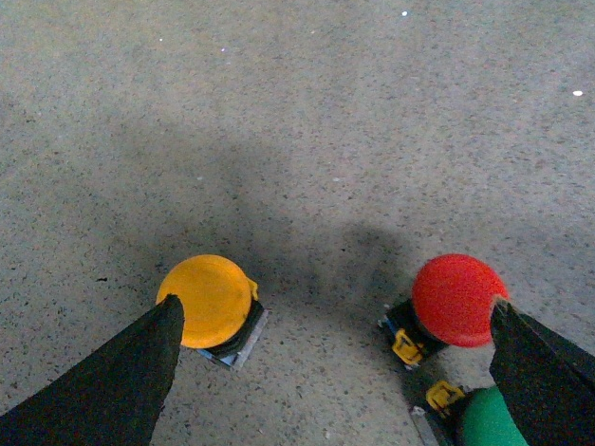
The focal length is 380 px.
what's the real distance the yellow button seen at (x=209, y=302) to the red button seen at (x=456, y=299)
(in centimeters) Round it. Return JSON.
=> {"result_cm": 10}
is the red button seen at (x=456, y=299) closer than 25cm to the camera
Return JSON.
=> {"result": true}
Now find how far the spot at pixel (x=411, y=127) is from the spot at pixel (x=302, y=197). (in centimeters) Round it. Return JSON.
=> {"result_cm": 11}
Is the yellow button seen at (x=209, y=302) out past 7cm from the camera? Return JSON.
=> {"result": true}
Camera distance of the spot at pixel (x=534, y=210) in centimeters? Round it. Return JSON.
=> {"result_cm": 25}
